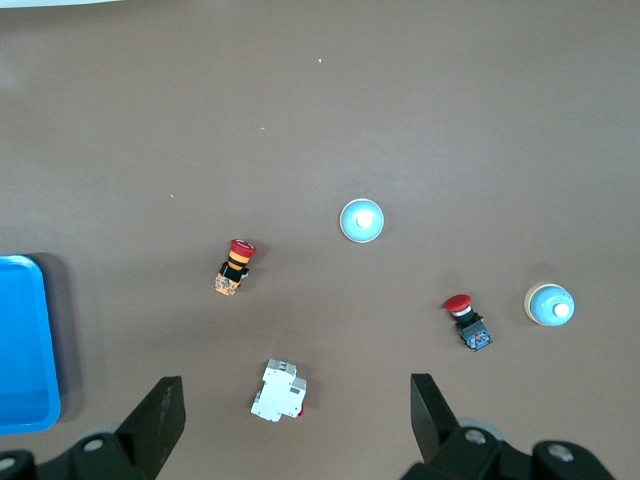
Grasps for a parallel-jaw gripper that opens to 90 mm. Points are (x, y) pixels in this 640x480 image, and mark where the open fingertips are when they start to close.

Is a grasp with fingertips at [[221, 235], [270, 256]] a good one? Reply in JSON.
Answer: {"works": true}

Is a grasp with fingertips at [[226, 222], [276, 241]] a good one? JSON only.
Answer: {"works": false, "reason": "misses"}

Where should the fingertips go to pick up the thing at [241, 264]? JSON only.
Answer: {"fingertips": [[219, 258], [255, 275]]}

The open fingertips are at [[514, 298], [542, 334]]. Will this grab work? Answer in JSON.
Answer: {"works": false, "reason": "slips"}

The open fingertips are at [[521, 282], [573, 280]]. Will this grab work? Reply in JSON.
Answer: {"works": false, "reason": "slips"}

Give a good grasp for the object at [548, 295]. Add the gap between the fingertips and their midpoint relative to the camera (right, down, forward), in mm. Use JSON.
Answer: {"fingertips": [[535, 328], [558, 278]], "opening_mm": 81, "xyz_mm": [336, 93, 575]}

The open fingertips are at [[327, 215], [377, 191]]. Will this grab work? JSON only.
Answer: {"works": false, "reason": "slips"}

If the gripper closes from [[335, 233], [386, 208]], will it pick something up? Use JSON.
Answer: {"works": true}

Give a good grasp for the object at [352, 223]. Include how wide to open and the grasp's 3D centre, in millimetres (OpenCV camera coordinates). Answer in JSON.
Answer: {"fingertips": [[354, 247], [367, 193]], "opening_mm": 80, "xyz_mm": [56, -30, 564]}

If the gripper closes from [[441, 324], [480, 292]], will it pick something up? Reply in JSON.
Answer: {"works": true}

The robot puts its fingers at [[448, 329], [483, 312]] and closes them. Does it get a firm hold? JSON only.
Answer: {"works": true}

